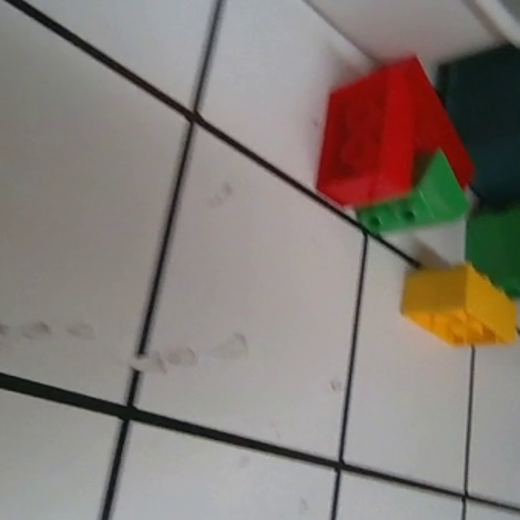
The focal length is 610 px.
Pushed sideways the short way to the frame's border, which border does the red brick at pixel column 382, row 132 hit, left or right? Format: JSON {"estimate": "right"}
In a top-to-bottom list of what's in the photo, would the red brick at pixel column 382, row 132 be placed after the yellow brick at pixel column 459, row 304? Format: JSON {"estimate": "no"}
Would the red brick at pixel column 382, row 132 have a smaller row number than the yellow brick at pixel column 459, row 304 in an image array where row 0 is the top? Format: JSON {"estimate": "yes"}
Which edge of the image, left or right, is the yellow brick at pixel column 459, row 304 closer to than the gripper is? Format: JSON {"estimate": "right"}
